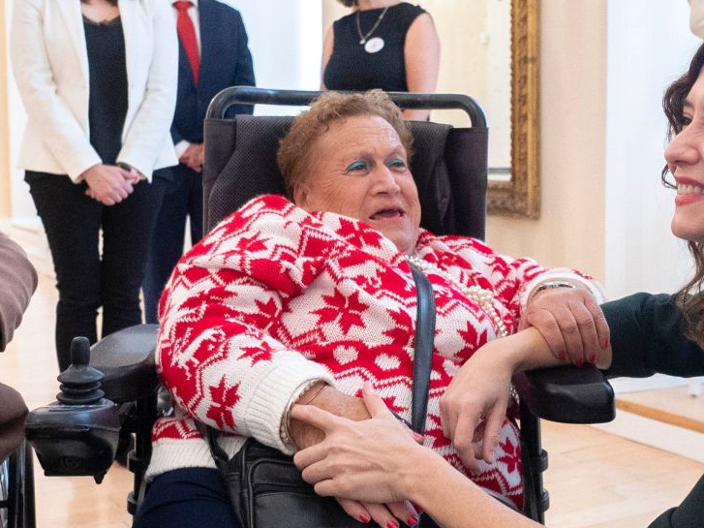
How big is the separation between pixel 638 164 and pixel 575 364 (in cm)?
250

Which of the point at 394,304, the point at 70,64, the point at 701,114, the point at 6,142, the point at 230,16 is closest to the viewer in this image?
the point at 701,114

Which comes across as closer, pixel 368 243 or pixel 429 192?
pixel 368 243

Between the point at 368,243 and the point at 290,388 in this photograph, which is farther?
the point at 368,243

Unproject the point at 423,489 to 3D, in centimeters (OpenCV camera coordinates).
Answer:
(7, 21, 110)

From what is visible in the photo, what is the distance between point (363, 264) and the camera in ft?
4.96

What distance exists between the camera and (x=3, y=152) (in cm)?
888

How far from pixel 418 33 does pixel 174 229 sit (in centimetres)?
98

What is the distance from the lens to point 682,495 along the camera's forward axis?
9.63ft

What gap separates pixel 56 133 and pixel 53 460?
2.00 meters

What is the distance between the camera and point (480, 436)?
1398 mm

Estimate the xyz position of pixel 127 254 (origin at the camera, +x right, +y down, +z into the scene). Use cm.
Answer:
(-63, -3, 318)

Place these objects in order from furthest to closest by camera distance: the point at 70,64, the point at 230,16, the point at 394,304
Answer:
the point at 230,16 > the point at 70,64 > the point at 394,304

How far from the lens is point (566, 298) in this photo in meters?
1.48

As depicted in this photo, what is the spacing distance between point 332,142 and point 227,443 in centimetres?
51

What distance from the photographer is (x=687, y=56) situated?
3801 mm

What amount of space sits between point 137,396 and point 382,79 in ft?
8.02

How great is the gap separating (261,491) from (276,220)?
0.42 metres

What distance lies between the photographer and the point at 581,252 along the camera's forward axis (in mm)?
3886

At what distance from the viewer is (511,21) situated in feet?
13.3

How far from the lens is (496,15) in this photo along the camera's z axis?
422 centimetres

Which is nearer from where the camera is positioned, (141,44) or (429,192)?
(429,192)

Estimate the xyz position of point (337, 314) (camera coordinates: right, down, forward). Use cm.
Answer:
(-2, 6, 148)
